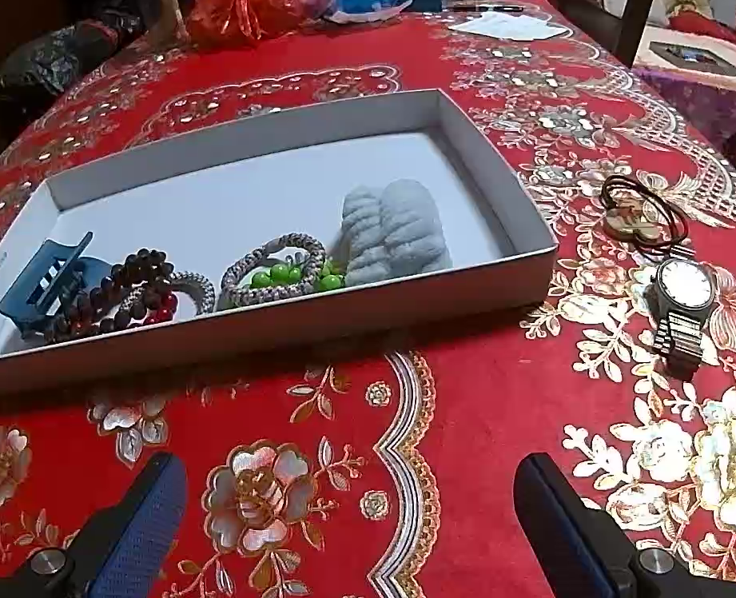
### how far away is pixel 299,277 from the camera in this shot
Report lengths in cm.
Maybe 24.0 centimeters.

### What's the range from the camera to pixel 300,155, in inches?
Its depth is about 14.3 inches.

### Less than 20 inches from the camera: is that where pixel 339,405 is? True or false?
True.

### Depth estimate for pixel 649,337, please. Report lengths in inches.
It's 8.3 inches away.

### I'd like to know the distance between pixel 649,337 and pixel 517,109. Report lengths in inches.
Just about 10.3 inches.

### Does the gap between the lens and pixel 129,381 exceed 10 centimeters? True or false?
True.

